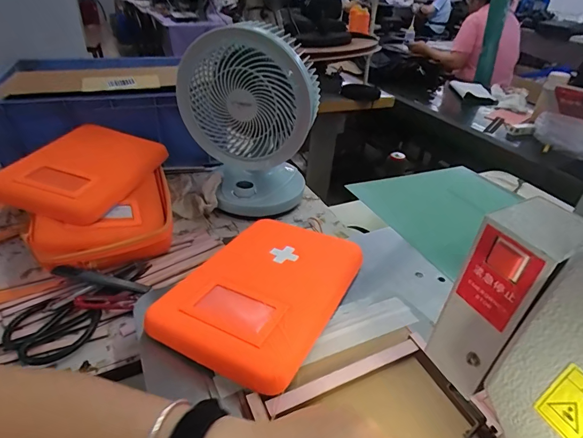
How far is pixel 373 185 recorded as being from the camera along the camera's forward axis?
0.76 meters

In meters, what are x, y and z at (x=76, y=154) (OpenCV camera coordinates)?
(-0.359, -0.107, 0.620)

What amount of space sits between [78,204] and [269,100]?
12.88 inches

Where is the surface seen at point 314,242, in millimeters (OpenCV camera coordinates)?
(32, 33, 531)

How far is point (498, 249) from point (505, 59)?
2.17 meters

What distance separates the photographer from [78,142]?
0.65 meters

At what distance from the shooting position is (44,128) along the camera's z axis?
0.73 m

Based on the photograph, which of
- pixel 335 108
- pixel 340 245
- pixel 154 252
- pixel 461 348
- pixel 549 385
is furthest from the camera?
pixel 335 108

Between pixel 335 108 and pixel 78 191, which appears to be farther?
pixel 335 108

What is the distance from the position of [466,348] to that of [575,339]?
0.07 m

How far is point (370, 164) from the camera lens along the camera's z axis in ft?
5.46

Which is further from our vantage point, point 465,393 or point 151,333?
point 151,333

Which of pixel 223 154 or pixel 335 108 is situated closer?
pixel 223 154

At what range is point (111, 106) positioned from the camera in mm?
721

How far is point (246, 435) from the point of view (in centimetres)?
22.6

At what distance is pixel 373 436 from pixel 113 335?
0.38m

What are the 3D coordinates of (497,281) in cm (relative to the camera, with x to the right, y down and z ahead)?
(11.3, 3.4, 20.4)

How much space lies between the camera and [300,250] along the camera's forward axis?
1.681 feet

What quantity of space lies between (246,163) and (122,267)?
0.28m

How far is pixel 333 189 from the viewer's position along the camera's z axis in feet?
5.70

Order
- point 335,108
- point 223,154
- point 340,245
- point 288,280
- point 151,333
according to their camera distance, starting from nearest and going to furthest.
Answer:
point 151,333 < point 288,280 < point 340,245 < point 223,154 < point 335,108

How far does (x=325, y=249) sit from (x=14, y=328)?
41.3 centimetres

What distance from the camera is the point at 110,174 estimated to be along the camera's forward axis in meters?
0.62
